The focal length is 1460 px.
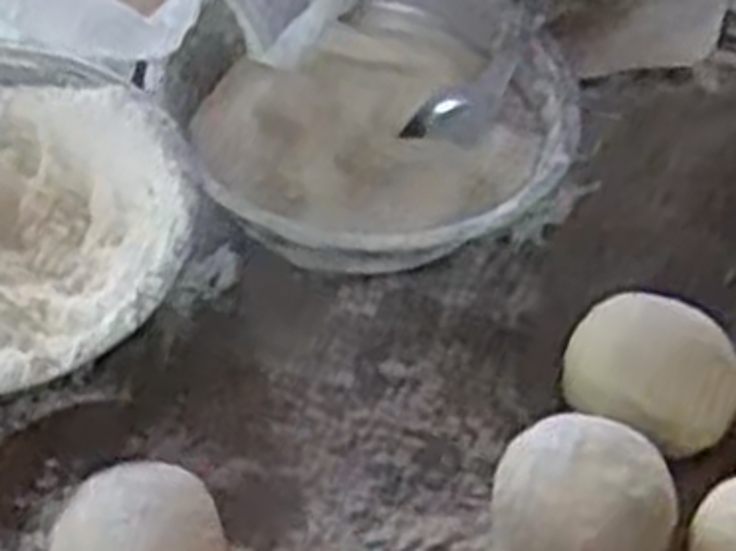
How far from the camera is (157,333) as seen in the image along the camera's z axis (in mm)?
616

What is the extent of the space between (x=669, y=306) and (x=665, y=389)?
0.037 metres

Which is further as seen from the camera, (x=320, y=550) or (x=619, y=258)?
(x=619, y=258)

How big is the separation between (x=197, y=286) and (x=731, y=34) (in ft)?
1.045

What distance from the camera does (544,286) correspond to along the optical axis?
661 millimetres

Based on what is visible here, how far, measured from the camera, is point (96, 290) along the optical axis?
0.598 metres

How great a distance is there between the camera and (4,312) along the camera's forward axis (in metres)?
0.579

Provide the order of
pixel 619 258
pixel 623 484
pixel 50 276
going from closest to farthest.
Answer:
1. pixel 623 484
2. pixel 50 276
3. pixel 619 258

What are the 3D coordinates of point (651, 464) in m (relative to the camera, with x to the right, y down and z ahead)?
(0.107, 0.071, 0.566)

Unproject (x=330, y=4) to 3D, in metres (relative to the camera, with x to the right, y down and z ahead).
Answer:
(-0.017, -0.124, 0.667)

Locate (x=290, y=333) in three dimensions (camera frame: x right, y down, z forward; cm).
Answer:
(-3.4, 2.6, 63.9)

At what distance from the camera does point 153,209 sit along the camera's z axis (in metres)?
0.608

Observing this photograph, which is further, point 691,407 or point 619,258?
point 619,258

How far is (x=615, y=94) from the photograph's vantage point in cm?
74.2

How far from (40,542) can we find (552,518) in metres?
0.196

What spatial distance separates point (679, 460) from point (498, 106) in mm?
181

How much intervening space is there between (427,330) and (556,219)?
9.2 centimetres

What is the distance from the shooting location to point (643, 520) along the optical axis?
1.809 ft

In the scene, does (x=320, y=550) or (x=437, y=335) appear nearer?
(x=320, y=550)

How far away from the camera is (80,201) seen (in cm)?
63.8

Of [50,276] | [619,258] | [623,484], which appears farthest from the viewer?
[619,258]

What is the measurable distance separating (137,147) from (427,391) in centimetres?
16.3

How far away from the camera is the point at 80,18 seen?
1.866 ft
